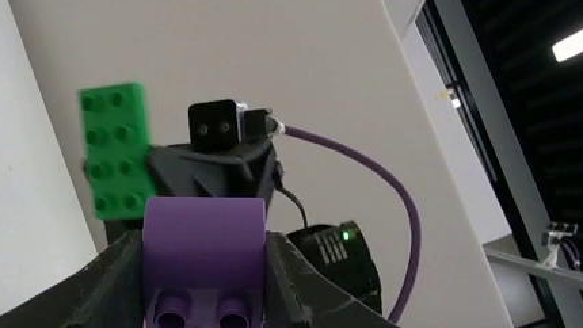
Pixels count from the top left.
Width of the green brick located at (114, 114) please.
2.8 cm.
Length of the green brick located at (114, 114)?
6.1 cm.
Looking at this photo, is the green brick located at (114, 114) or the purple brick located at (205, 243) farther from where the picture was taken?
The green brick.
